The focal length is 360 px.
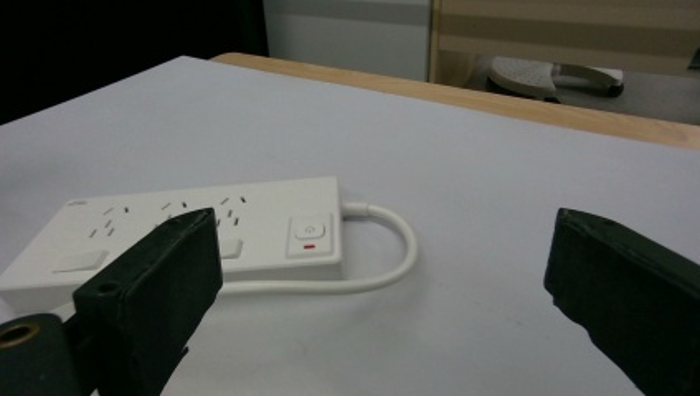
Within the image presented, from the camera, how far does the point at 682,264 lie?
0.06 m

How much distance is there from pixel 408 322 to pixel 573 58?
1.38m

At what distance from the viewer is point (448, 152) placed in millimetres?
332

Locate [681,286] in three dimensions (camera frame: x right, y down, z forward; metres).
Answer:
(0.055, 0.015, 0.060)

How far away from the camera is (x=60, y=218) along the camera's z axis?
261mm

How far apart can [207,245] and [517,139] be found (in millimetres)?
329

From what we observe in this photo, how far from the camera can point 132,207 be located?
26.4cm

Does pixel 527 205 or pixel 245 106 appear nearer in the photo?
pixel 527 205

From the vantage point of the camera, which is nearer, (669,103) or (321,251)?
(321,251)

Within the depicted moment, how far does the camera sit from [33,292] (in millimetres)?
216

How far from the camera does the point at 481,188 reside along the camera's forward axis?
0.943ft

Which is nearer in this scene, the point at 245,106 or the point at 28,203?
the point at 28,203

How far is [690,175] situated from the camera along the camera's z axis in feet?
0.93

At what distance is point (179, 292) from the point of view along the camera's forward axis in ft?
0.24

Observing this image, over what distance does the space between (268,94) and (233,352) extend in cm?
35.0

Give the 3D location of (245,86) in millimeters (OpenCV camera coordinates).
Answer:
(-144, -154, 496)

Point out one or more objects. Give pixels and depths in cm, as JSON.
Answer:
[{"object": "strip", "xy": [263, 225], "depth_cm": 23.8}]

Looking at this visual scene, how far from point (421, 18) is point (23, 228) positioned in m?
1.41
